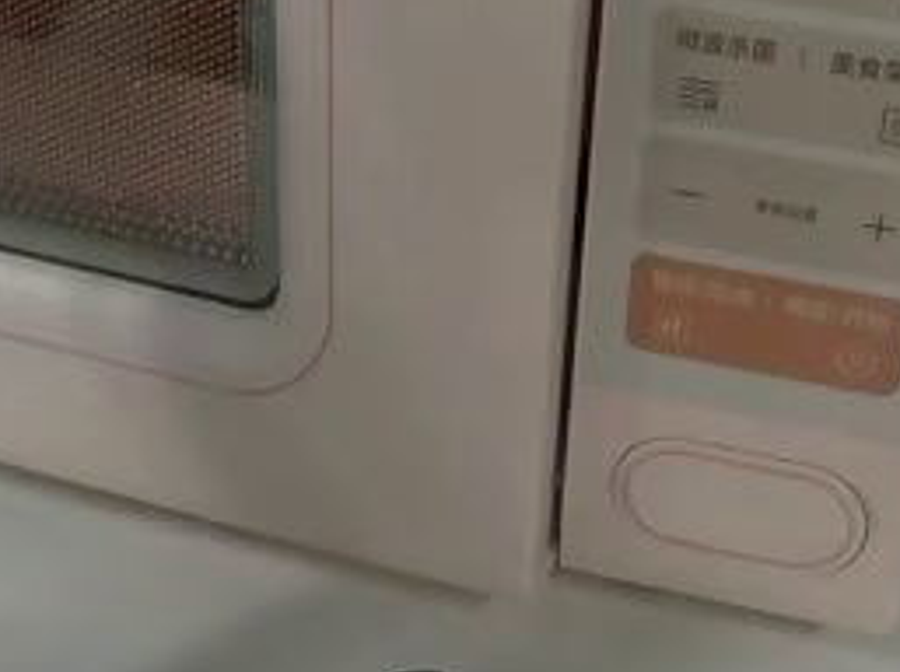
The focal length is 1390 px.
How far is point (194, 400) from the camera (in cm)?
33.4
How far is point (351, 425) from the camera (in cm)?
32.6
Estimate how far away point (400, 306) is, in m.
0.31
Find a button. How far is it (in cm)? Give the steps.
Location: (737, 509)
Opposite edges: (613, 477), (866, 533)
Apparent size = √((866 - 613)² + (533 - 477)²) = 259 px
True size ≈ 5.8 cm
Depth = focal length × true size / apparent size = 1390 × 5.8 / 259 = 31.1 cm
